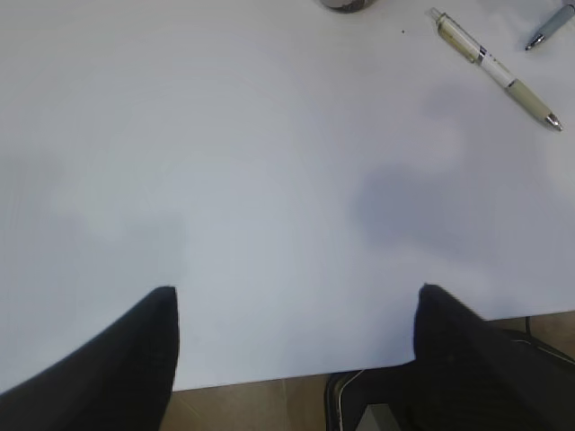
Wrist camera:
[request] Between the green-white pen at column 455, row 36 and the pale blue pen at column 550, row 30, which has the smaller pixel column number, counting from the image's left edge: the pale blue pen at column 550, row 30 or the green-white pen at column 455, row 36?
[reply] the green-white pen
[request] Want the green-white pen at column 455, row 36 farther from the image centre? Push it from which side, right or left?
[reply] left
